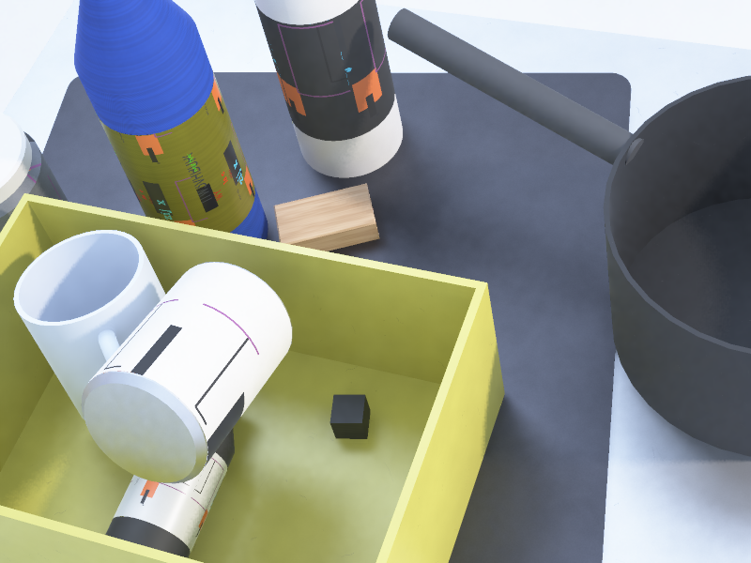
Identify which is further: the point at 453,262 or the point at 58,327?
the point at 453,262

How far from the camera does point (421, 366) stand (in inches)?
32.61

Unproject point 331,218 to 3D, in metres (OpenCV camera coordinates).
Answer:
(-0.030, -0.043, 0.909)

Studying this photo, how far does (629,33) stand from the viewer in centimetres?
209.1

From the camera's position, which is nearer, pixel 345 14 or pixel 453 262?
pixel 345 14

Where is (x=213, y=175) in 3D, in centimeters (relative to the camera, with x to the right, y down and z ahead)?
(-10.2, -6.7, 84.5)

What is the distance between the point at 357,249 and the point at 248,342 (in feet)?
0.708

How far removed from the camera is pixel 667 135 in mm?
810

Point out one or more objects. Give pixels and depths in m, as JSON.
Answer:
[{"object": "can", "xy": [188, 372], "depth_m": 0.678}]

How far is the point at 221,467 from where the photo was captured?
2.612ft

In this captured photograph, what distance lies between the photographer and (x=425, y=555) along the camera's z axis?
2.359ft

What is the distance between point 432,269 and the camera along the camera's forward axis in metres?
0.894

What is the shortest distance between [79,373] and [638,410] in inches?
13.18

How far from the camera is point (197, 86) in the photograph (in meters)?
0.794

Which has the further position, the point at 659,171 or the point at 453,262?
the point at 453,262

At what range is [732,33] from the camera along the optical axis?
6.747ft

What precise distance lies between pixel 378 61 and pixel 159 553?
374mm
